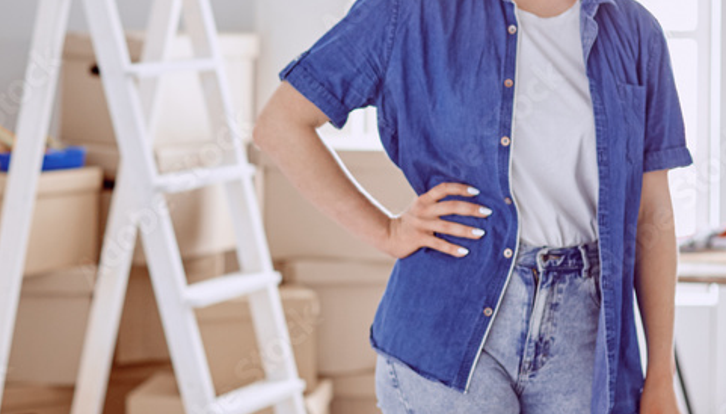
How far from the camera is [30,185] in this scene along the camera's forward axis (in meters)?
3.00

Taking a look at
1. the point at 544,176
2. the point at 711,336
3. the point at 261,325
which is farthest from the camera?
the point at 711,336

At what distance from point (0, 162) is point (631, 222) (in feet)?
6.74

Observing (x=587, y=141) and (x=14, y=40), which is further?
(x=14, y=40)

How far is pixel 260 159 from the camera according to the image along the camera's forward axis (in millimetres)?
3575

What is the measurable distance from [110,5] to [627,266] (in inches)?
65.0

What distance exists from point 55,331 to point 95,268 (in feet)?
0.65

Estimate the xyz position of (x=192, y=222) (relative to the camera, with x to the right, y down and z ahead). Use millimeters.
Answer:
(-434, 40, 3379)

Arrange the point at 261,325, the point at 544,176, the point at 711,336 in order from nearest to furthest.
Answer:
the point at 544,176 < the point at 261,325 < the point at 711,336

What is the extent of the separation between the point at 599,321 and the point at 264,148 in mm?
485

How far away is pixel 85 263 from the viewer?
11.2 feet

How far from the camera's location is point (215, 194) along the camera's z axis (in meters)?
3.44

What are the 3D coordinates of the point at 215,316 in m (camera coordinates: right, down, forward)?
(-0.37, 0.27, 3.30)

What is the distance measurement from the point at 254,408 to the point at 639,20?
160cm

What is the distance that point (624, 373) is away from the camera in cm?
161

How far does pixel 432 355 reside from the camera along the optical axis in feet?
5.12

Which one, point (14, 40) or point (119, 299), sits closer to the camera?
point (119, 299)

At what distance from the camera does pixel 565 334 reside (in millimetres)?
1576

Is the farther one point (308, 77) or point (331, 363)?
point (331, 363)

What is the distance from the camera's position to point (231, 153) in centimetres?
320

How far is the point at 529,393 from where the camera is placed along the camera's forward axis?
5.22ft

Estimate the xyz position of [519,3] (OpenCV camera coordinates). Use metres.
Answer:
(0.20, -0.25, 1.66)

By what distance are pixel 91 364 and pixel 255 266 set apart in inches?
19.2
